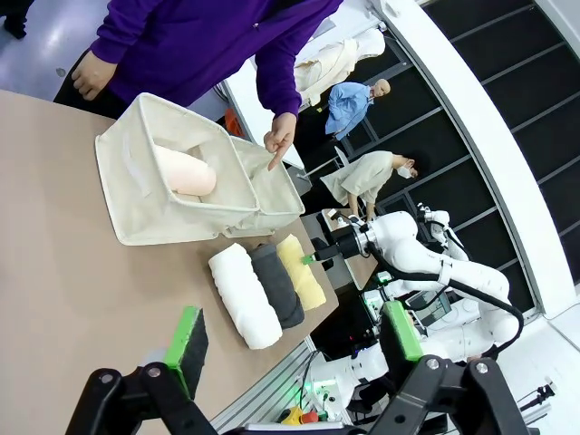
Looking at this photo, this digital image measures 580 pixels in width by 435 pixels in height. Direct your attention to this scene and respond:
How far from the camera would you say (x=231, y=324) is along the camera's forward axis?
63.1 cm

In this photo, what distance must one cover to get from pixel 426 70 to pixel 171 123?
14.346 feet

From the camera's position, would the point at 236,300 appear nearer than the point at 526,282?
Yes

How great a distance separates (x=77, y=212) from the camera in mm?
427

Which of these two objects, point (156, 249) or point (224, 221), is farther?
point (224, 221)

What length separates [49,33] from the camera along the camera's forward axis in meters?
1.303

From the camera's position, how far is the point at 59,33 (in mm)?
1378

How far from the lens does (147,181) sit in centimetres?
46.4

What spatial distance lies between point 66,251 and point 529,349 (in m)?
4.255

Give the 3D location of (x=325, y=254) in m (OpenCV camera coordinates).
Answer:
(0.101, 0.088, 0.905)

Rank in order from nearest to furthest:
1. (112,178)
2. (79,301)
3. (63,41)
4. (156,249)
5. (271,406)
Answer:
(79,301) → (112,178) → (156,249) → (271,406) → (63,41)

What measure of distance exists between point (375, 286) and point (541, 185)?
299.9 cm

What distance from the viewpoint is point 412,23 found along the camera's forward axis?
3.914m

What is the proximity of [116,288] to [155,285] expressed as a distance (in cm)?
8.2

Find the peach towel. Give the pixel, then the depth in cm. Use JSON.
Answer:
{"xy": [186, 169], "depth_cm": 61.4}

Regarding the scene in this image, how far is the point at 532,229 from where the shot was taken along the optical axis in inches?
132.84

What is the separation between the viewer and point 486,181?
3692 millimetres

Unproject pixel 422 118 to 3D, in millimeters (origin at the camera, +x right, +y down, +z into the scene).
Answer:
(1797, -1406, 4038)
